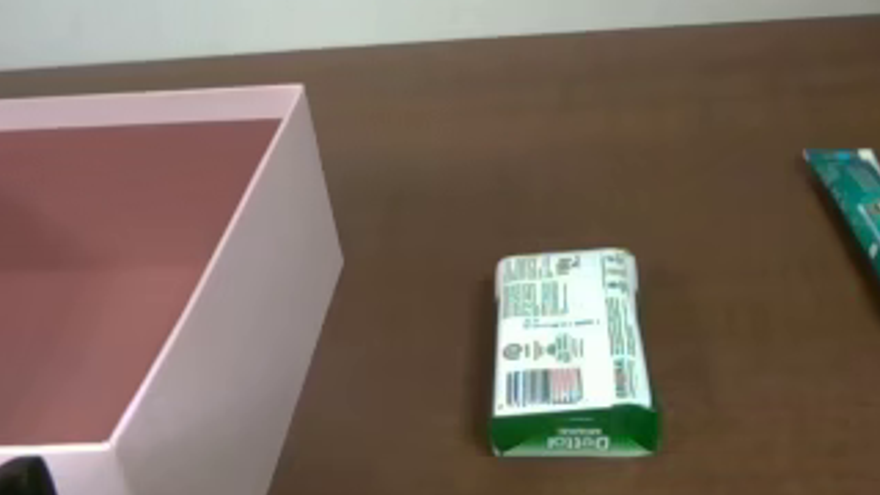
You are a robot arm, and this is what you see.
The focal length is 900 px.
Query: If the green soap packet seen at column 573, row 405 were slid sideways to the nearer side edge of the photo, which edge would it reach, left or right?
Result: right
Query: Is it true that the green soap packet seen at column 573, row 405 is anywhere but the right half of the image?
Result: no
